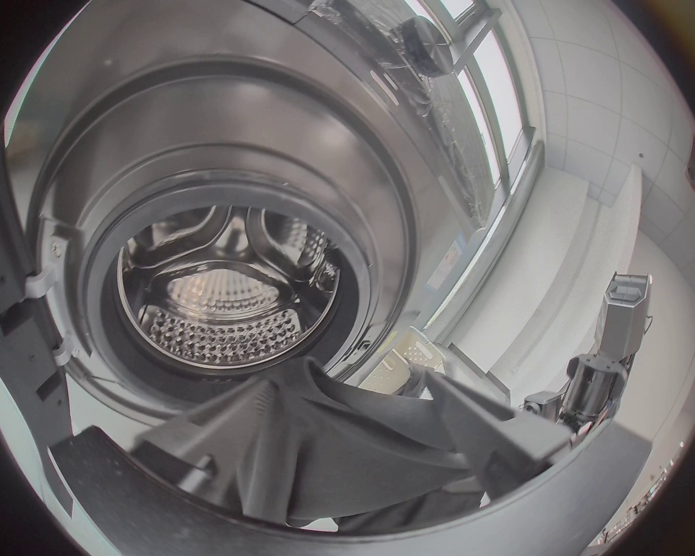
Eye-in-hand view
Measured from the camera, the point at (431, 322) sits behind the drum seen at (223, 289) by 1.477 metres.
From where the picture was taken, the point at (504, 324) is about 1.627 metres away.
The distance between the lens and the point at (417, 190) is 0.177 metres.
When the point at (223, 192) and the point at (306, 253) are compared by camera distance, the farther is the point at (306, 253).
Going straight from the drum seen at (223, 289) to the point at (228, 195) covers 0.406 metres.
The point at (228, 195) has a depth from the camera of 0.102 metres.
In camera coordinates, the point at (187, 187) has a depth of 0.086 metres.
